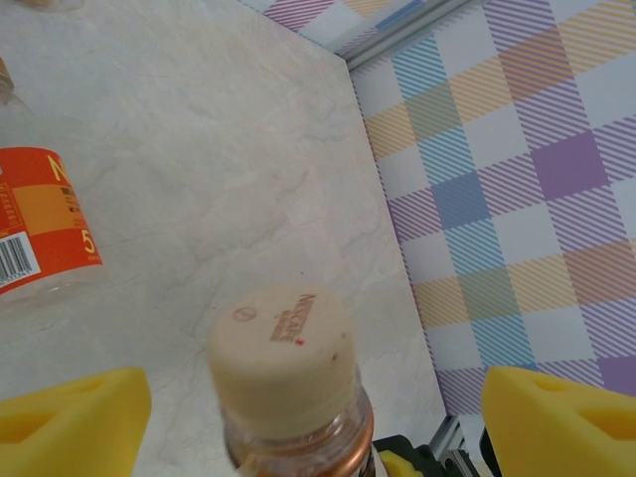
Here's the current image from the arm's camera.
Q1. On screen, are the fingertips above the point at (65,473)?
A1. Yes

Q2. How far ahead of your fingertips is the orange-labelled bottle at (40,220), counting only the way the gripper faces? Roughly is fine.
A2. 5 inches

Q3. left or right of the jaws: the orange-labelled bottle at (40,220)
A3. Left

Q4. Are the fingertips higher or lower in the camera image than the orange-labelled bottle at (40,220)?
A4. Lower

